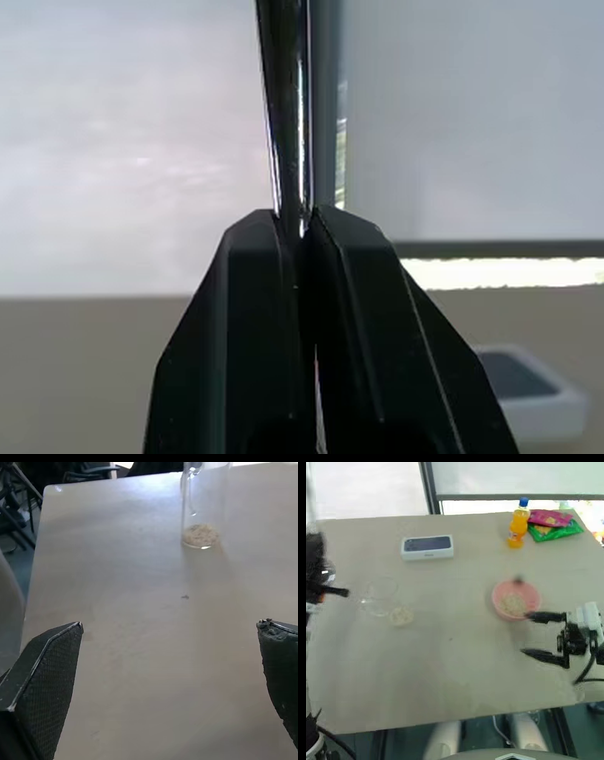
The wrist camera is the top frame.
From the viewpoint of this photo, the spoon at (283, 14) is 3.6 in away.
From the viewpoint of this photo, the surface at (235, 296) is 2.8 in away.
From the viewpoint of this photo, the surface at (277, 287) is 2.9 in away.
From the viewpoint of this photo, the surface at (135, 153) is 31.7 in away.
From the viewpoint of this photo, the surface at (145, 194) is 32.4 in away.
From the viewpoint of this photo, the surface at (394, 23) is 32.3 in away.
